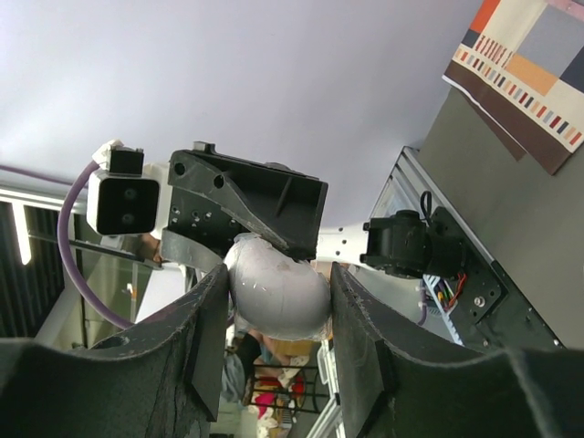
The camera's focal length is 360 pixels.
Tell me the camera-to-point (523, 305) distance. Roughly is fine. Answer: approximately 42 centimeters
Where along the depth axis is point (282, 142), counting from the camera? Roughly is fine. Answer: approximately 74 centimeters
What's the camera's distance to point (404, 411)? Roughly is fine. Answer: approximately 6 centimeters
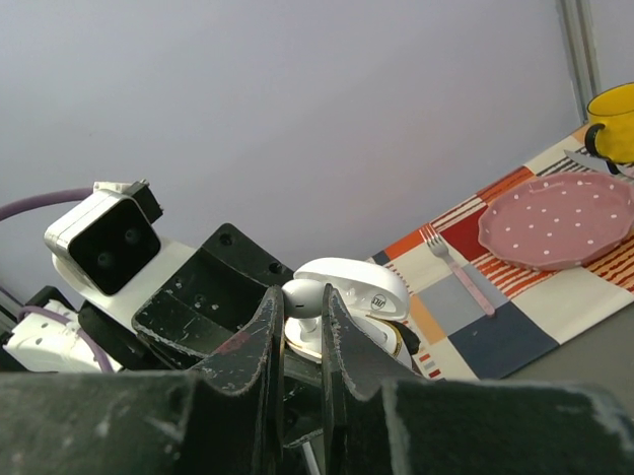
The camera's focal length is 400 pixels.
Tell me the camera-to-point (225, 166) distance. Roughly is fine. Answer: approximately 61 centimeters
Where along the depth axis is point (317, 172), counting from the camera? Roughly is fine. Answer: approximately 65 centimeters
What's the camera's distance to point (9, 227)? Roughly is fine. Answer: approximately 57 centimeters
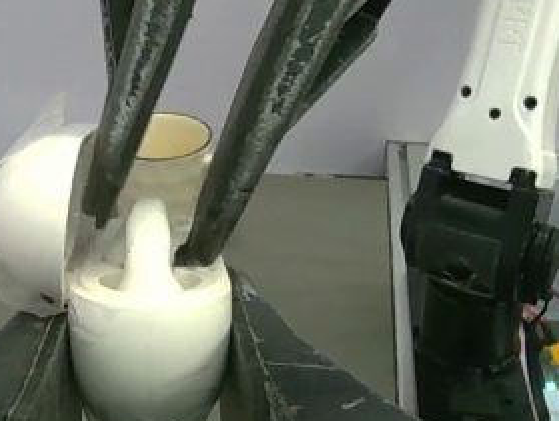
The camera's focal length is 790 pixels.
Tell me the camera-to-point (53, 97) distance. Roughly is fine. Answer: approximately 85 centimeters
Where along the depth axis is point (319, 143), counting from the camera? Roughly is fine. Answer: approximately 86 centimeters
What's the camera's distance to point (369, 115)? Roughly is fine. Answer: approximately 84 centimeters
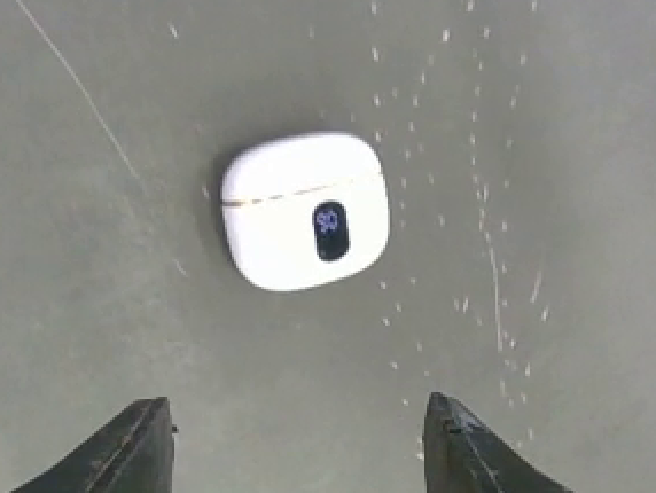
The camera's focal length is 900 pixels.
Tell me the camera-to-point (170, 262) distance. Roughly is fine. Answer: approximately 27 centimeters
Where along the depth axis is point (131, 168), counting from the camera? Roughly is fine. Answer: approximately 26 centimeters
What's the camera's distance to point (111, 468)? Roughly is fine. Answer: approximately 11 centimeters
